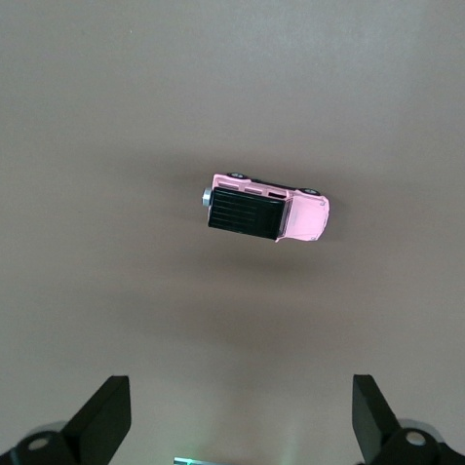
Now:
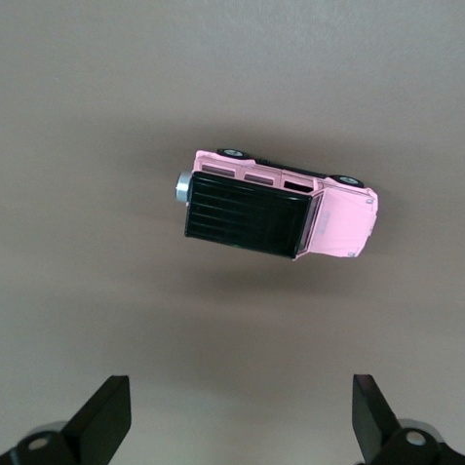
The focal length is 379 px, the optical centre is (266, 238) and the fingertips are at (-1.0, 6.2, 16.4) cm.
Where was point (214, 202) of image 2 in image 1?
[226, 205]
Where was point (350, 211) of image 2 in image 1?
[310, 210]
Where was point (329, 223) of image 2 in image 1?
[298, 218]
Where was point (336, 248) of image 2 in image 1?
[303, 234]
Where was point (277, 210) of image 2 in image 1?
[264, 209]
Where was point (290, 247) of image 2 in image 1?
[273, 233]
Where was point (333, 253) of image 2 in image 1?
[301, 238]
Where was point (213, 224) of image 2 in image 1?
[225, 218]
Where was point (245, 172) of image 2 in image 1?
[245, 187]
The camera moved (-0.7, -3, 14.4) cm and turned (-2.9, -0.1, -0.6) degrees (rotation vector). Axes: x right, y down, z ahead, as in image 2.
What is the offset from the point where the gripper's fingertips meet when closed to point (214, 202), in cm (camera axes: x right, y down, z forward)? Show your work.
In image 1: (226, 205)
Lens distortion: small, but the point shifts too little to triangulate reliably
Depth by eye ≈ 22.5 cm
Right of the camera = (x - centre x) · depth / focal length = (214 - 266) · 22.5 / 379 = -3.1 cm
Down from the camera = (y - centre y) · depth / focal length = (202 - 238) · 22.5 / 379 = -2.1 cm
Offset = (right, down, depth) - fingertips = (-3.1, -2.1, 22.5) - (-1.0, 6.2, 16.4) = (-2.1, -8.3, 6.1) cm
Would the fingertips close on that exact spot? no
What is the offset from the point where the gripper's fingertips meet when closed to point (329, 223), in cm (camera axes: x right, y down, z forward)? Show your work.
In image 1: (298, 218)
Lens distortion: small
Corrected for the turn = (298, 218) rotated by (2.9, 0.1, 0.6) degrees = (299, 199)
Shift in x = 299 - 329 = -30 px
Pixels from centre = 299 - 266 = 33 px
Depth = (focal length · move right - pixels from centre · move ahead) / shift = (379 · (-0.7) - 33 · 14.4) / (-30) = (-265.3 - 475.2) / (-30) = -740.5 / (-30) = 24.7 cm
Right of the camera = (x - centre x) · depth / focal length = (329 - 266) · 24.7 / 379 = 4.1 cm
Down from the camera = (y - centre y) · depth / focal length = (223 - 238) · 24.7 / 379 = -1.0 cm
Offset = (right, down, depth) - fingertips = (4.1, -1.0, 24.7) - (-1.0, 6.2, 16.4) = (5.1, -7.2, 8.3) cm
Would the fingertips close on that exact spot? no
